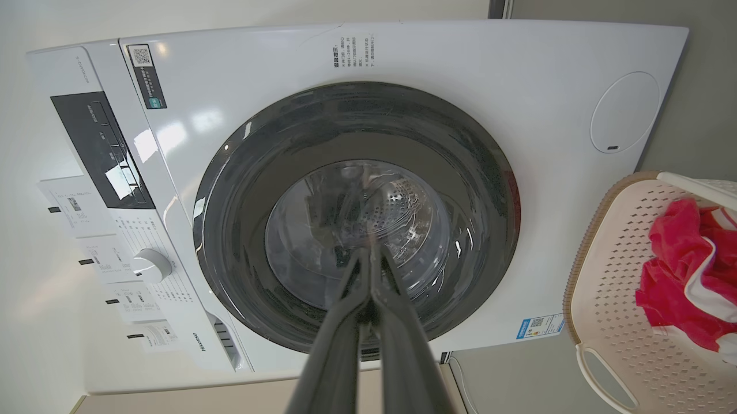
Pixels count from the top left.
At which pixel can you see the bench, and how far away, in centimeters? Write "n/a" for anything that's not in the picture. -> n/a
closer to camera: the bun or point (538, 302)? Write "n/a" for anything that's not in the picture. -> n/a
